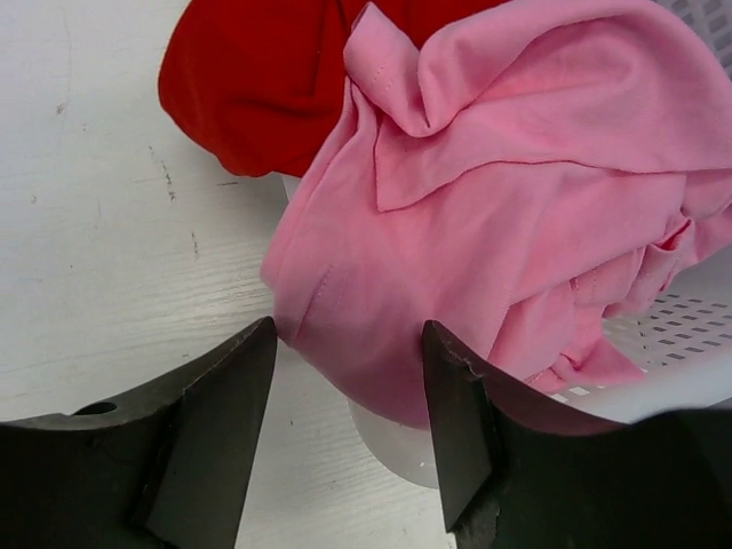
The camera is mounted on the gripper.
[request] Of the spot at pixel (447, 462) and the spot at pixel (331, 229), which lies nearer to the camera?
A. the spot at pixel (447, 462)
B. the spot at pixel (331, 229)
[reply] A. the spot at pixel (447, 462)
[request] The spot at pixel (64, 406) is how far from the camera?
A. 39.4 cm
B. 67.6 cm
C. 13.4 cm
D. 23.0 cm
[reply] D. 23.0 cm
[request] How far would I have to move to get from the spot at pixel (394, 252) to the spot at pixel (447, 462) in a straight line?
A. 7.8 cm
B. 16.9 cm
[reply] A. 7.8 cm
